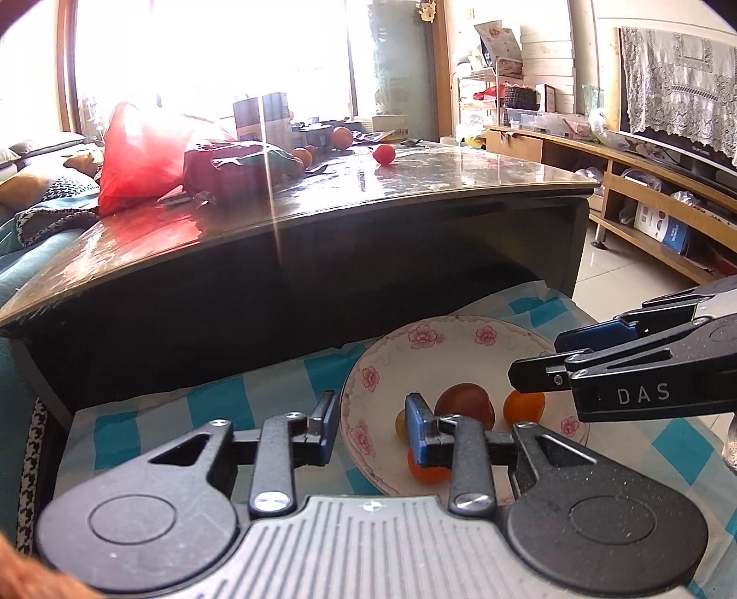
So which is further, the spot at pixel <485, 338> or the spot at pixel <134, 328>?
The spot at pixel <485, 338>.
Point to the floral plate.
<391, 350>
